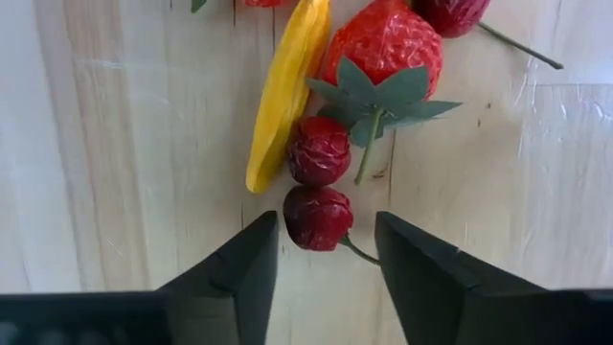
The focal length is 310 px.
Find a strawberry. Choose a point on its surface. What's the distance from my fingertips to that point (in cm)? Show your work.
Where the fingertips would meet: at (335, 225), depth ≈ 10.9 cm
Strawberry: at (388, 39), depth ≈ 7.3 cm
Ahead = object depth − fingertip depth = 7.3 − 10.9 = -3.6 cm
Right of the fingertips ≈ 0.9 cm
Down from the fingertips ≈ -5.0 cm
Straight-line distance = √(ahead² + right² + down²) = √((-3.6)² + 0.9² + (-5.0)²) = 6.2 cm
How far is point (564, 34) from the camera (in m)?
0.102
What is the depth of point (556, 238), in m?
0.115
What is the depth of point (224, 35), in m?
0.100
